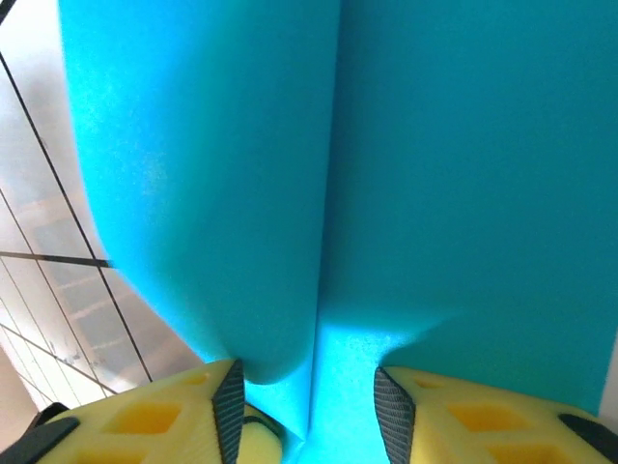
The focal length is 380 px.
Estimate the camera's range to the surface at <315, 255>. No need to be exact. Answer: ~8 cm
Estimate the camera's range to the surface at <334, 97>. No need to be exact. Answer: ~7 cm
Estimate the camera's range to the surface at <426, 345>. No need to be exact. Answer: ~8 cm
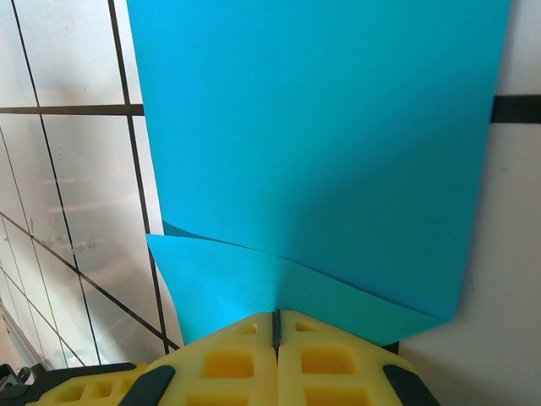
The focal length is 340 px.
Estimate the camera's range to the surface at <399, 290>. No need to be exact. Answer: ~7 cm
Estimate the camera's range to the surface at <27, 18>. No need to be exact. Answer: ~16 cm
Estimate the camera's range to the surface at <133, 54>. No need to be exact. Answer: ~11 cm
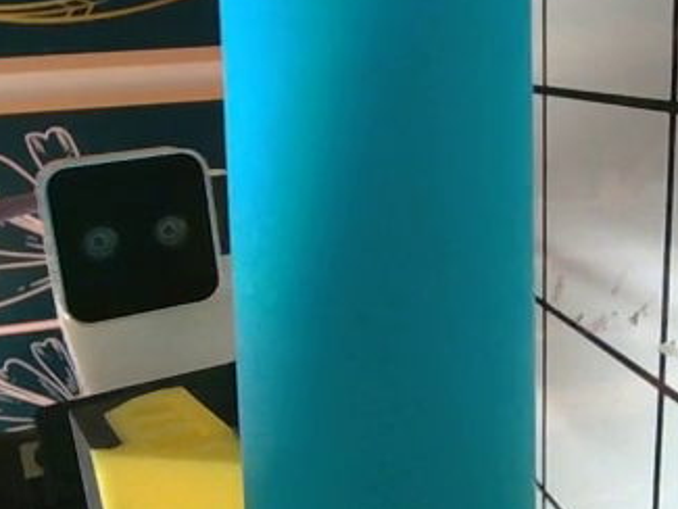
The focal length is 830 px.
Estimate the camera's range to the surface at <61, 238>. No need to be exact. Answer: ~22 cm
Estimate the camera's range to the surface at <305, 69>. No need to be exact. Answer: ~6 cm
Estimate the camera's range to the surface at <393, 361>. No need to be exact. Answer: ~6 cm
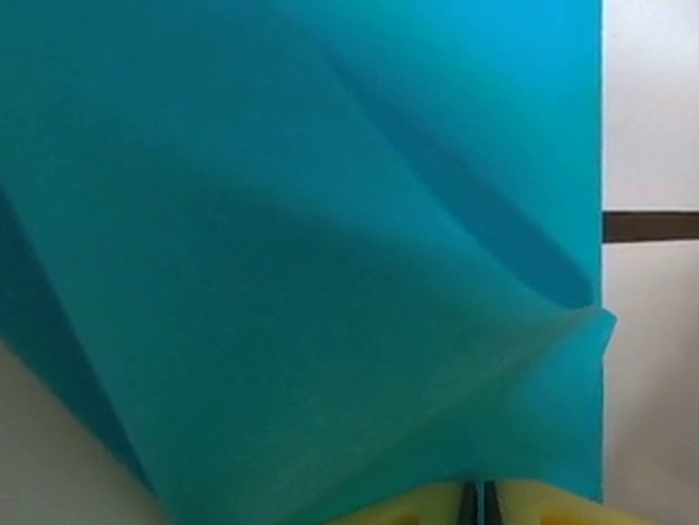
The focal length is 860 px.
Estimate the camera's range to the surface at <357, 406>. No need to be exact. Answer: ~8 cm
Estimate the camera's range to the surface at <200, 77>. No need to be exact. Answer: ~6 cm
Estimate the camera's range to the surface at <255, 244>. No need to be exact. Answer: ~7 cm
